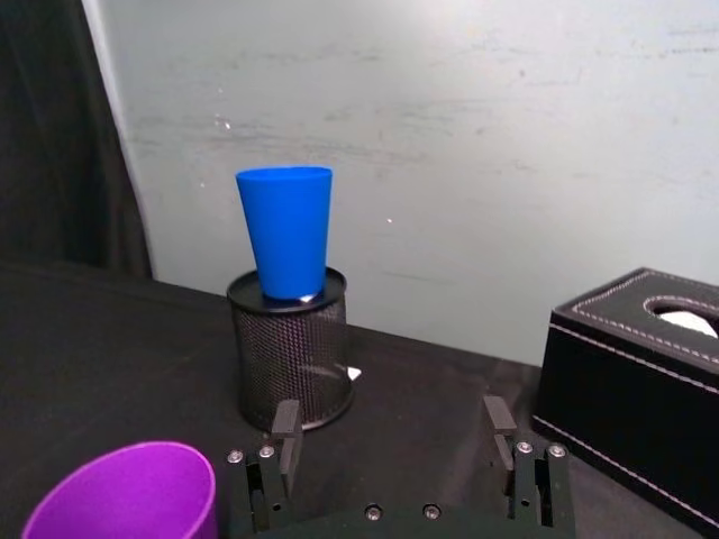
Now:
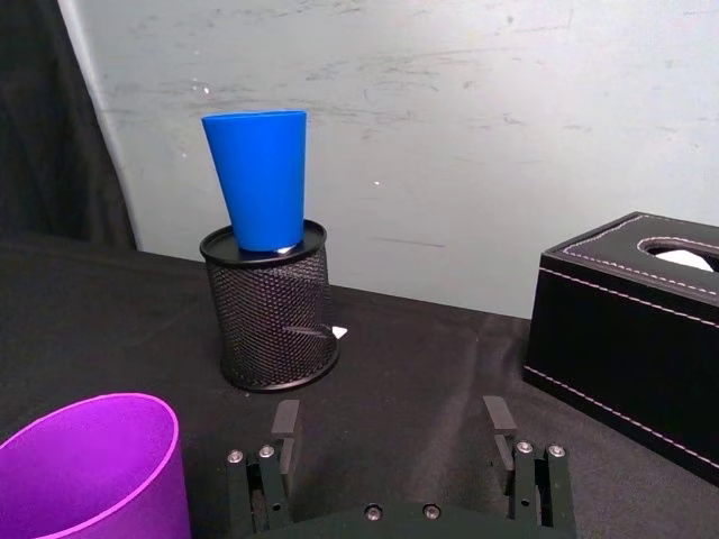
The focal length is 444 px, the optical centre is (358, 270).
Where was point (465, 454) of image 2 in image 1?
[476, 504]
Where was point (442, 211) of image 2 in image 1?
[452, 250]
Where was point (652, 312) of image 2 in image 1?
[657, 375]
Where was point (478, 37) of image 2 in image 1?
[491, 88]
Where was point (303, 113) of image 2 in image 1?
[329, 172]
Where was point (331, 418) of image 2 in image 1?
[346, 462]
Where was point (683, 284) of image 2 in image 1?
[687, 350]
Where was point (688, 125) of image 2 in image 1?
[693, 178]
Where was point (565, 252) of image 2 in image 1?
[575, 310]
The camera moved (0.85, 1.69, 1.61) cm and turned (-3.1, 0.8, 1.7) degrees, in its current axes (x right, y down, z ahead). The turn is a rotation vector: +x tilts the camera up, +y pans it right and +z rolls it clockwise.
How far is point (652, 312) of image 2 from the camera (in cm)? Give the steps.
Same point in image 1: (657, 375)
Lens distortion: small
With the camera's turn undone = (657, 375) rotated by (3.1, -0.8, -1.7) degrees = (648, 340)
Parallax in y = 340 - 312 = 28 px
Pixels from centre = 340 - 270 = 70 px
Depth = (focal length * move down - pixels from centre * move ahead) / parallax = (444 * 1.69 - 70 * 1.61) / 28 = (750.36 - 112.7) / 28 = 637.66 / 28 = 22.8 cm
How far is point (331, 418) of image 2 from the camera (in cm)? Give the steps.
Same point in image 1: (346, 462)
Lens distortion: small
With the camera's turn undone = (346, 462) rotated by (3.1, -0.8, -1.7) degrees = (345, 435)
Parallax in y = 435 - 418 = 17 px
Pixels from centre = 435 - 270 = 165 px
Depth = (focal length * move down - pixels from centre * move ahead) / parallax = (444 * 1.69 - 165 * 1.61) / 17 = (750.36 - 265.65) / 17 = 484.71 / 17 = 28.5 cm
